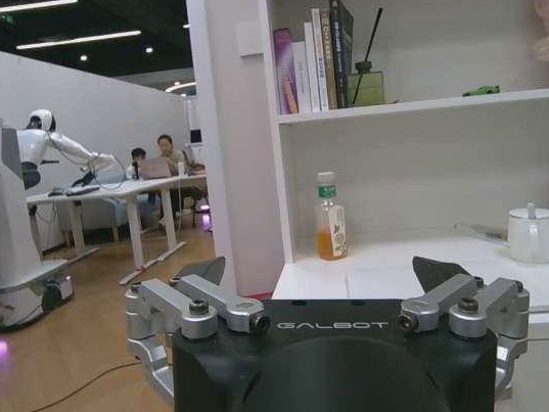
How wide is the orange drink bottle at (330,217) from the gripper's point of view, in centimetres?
6.6 cm
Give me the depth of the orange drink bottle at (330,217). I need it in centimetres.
92.4 cm
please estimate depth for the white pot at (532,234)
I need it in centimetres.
78.5 cm
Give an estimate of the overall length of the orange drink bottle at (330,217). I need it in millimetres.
206 mm
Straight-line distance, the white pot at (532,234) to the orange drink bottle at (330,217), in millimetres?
410 mm
